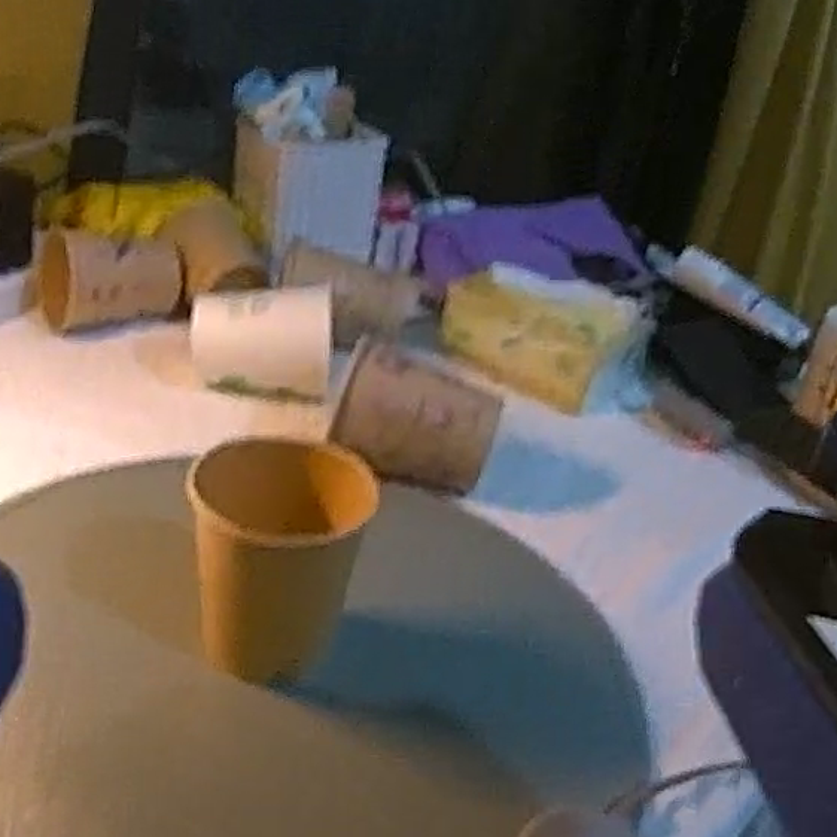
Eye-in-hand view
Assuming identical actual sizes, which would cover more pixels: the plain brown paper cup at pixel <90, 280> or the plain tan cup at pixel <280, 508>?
the plain tan cup

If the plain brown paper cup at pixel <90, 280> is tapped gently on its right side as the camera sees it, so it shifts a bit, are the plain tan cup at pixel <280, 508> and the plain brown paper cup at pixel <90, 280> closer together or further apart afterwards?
further apart

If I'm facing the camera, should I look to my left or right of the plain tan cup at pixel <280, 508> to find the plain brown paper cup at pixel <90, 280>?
right

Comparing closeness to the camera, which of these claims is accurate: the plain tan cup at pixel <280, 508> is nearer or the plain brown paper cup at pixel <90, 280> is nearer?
the plain tan cup is nearer

